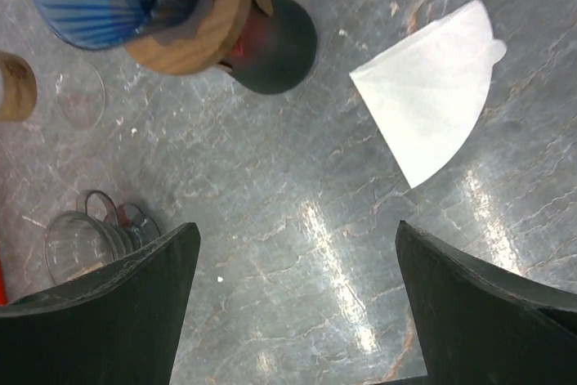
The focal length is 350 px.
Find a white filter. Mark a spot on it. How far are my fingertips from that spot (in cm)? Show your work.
Where the fingertips would meet: pixel (296, 231), depth ≈ 14.9 cm
White filter: pixel (422, 82), depth ≈ 29.5 cm
Forward = object depth − fingertip depth = 29.5 − 14.9 = 14.6 cm
Right of the fingertips ≈ 10.3 cm
Down from the fingertips ≈ -10.7 cm
Straight-line distance = √(forward² + right² + down²) = √(14.6² + 10.3² + (-10.7)²) = 20.8 cm
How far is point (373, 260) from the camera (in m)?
0.334
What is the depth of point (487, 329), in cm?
7.8
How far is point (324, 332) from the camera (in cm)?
36.2
